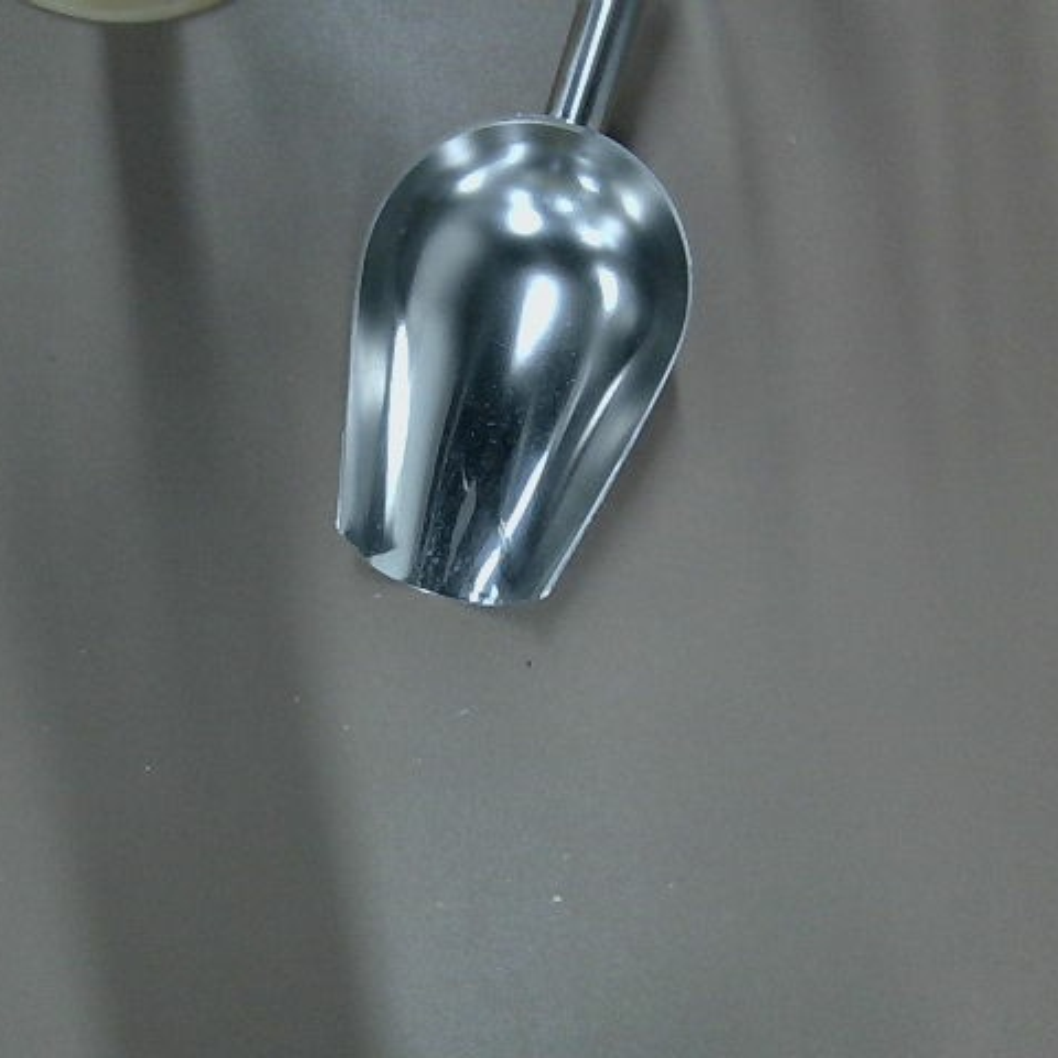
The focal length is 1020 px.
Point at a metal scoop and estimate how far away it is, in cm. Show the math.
Location: (525, 274)
Opposite edges: (362, 266), (683, 327)
Apparent size = √((683 − 362)² + (327 − 266)²) = 327 px
True size ≈ 9.5 cm
Depth = focal length × true size ÷ apparent size = 1020 × 9.5 ÷ 327 = 29.6 cm
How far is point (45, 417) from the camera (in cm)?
33.3
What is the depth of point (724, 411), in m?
0.336
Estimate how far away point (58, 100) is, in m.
0.331
